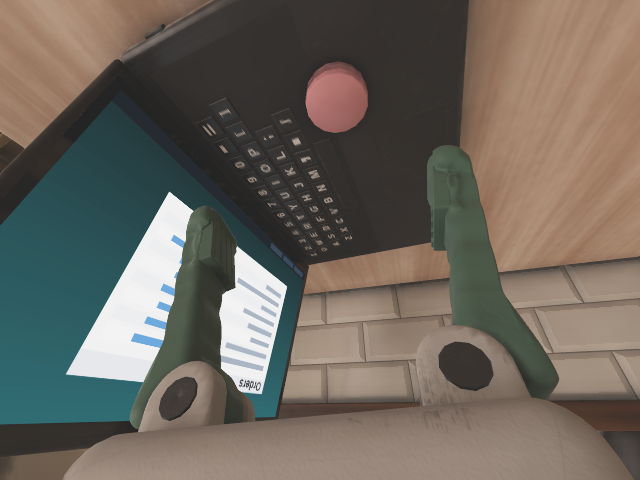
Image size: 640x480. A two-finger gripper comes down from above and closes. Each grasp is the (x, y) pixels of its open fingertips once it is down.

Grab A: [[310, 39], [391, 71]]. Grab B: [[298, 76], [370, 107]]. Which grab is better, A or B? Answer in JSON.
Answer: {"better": "B", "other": "slips"}

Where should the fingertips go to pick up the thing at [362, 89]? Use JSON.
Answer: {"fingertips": [[292, 98], [382, 87]]}

